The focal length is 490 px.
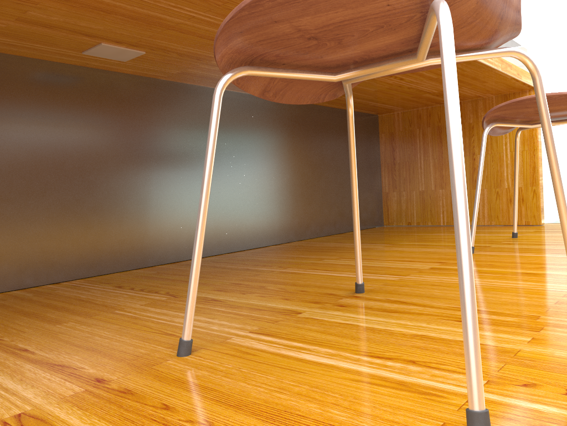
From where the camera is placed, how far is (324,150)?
211 centimetres

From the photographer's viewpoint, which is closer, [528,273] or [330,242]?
[528,273]

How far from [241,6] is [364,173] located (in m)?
1.88

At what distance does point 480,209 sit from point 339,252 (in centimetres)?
95

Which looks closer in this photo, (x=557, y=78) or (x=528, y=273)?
(x=528, y=273)

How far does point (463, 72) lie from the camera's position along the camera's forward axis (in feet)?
5.37

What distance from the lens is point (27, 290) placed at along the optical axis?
1.15 m

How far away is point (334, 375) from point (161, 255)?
1.05 metres

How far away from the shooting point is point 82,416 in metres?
0.45

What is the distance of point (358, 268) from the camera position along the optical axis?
0.90m

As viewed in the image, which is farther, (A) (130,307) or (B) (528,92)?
(B) (528,92)

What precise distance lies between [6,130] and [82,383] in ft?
2.79

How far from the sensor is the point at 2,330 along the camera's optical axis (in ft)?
2.58

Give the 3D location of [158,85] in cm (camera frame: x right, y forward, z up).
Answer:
(-38, 148, 38)

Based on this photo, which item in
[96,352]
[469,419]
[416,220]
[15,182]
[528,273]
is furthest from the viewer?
[416,220]

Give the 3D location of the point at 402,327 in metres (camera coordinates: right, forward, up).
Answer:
(0.16, 0.67, -0.16)

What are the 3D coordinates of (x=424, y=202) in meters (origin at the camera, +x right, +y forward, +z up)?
(0.67, 2.33, 0.05)

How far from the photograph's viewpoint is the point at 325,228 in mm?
2104

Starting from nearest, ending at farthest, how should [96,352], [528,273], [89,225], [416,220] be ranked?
[96,352] < [528,273] < [89,225] < [416,220]

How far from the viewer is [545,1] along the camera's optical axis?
713 centimetres

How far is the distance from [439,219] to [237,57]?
73.3 inches

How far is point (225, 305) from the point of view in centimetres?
87

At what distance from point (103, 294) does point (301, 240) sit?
1.05 m
